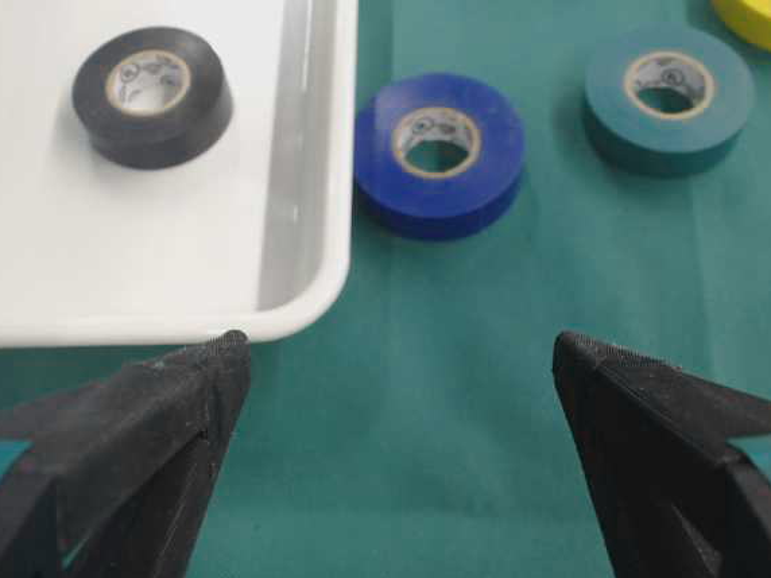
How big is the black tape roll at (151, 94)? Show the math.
Physical size ≈ 6.4 cm
Opposite edges: (87, 131), (220, 65)
Size in the image = √((220 − 87)² + (131 − 65)²) = 148 px
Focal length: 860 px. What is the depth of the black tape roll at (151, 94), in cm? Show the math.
Depth = focal length × physical size ÷ size in the image = 860 × 6.4 ÷ 148 = 37.2 cm
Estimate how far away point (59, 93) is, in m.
0.401
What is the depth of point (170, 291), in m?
0.350
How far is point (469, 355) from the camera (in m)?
0.332
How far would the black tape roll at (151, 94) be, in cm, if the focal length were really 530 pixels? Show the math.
Depth = focal length × physical size ÷ size in the image = 530 × 6.4 ÷ 148 = 22.9 cm
